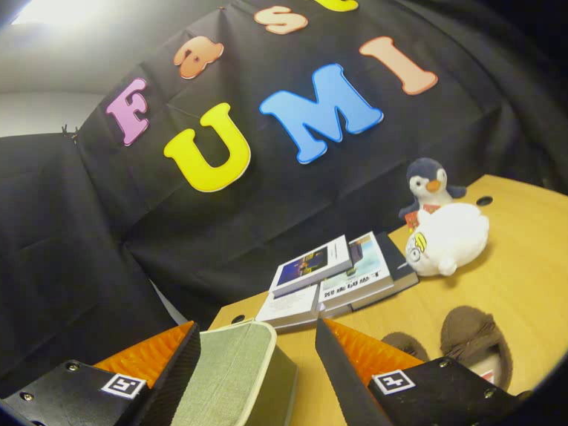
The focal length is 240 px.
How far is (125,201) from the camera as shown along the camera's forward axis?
0.941m

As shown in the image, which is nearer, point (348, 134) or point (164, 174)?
point (348, 134)

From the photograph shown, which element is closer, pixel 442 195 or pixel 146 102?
pixel 442 195

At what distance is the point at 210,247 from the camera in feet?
3.066

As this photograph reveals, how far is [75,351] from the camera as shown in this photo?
0.445 m

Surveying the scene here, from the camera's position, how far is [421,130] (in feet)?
2.306

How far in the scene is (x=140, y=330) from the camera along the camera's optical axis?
2.498 ft

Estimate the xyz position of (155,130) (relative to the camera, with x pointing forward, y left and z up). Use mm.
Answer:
(864, 522, 405)

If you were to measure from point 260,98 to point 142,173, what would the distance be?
23.62 inches

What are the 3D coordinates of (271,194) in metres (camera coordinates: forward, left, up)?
(0.861, 0.044, 0.074)

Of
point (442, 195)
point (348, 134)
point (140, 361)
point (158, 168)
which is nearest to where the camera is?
point (140, 361)

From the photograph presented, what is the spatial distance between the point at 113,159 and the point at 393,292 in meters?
1.215

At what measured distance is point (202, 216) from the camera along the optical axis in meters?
0.913

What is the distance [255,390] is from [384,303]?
13.53 inches

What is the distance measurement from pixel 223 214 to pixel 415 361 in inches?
34.41

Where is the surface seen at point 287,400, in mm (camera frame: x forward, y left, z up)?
(294, -18, -362)

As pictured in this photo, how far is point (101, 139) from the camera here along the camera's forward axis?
900 millimetres

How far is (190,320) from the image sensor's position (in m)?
1.049

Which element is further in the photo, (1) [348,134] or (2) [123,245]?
(2) [123,245]

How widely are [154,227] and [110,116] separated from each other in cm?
68.4

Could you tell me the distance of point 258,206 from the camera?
2.879 ft

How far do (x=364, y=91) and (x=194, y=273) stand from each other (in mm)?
1049

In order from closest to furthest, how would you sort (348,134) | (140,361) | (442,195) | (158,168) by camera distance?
(140,361) < (442,195) < (348,134) < (158,168)
